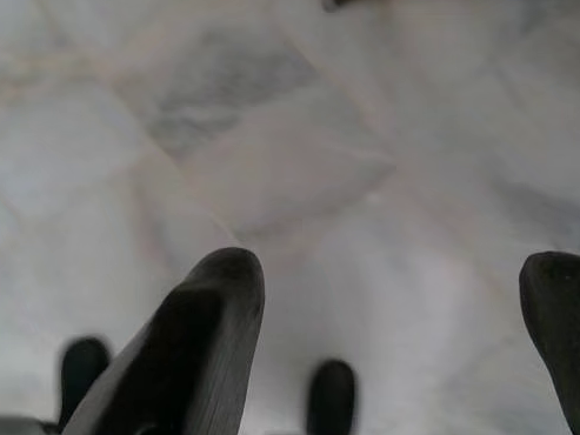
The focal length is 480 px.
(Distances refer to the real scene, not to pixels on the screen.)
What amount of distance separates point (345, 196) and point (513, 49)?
1.361 feet

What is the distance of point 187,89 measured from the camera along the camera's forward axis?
29.55 inches

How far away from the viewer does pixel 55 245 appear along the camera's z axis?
2.395ft

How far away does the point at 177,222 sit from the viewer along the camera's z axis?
704 millimetres

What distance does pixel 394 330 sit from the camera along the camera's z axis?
0.63m

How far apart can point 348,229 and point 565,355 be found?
0.58 meters

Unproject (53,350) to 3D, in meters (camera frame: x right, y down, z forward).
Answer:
(-0.341, 0.194, 0.702)

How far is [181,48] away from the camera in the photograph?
2.550 ft

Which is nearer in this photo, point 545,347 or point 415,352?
point 545,347

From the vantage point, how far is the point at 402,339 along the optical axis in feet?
2.05

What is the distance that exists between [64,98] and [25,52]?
0.12m

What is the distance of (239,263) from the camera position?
0.10 m

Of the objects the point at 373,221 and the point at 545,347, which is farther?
the point at 373,221

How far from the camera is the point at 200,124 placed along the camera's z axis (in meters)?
0.73

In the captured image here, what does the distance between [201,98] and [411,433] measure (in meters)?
0.57

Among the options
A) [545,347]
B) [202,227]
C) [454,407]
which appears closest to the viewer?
[545,347]

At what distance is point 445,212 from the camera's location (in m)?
0.65

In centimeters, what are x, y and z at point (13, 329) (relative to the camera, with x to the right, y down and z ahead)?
(-40.4, 16.6, 71.7)

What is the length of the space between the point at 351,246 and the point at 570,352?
58.0 centimetres

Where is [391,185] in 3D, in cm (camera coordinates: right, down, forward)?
(14.3, -4.5, 66.4)

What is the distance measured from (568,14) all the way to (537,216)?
16.79 inches

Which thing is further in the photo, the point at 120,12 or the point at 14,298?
the point at 120,12

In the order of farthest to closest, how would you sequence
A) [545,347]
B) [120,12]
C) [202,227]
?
[120,12]
[202,227]
[545,347]
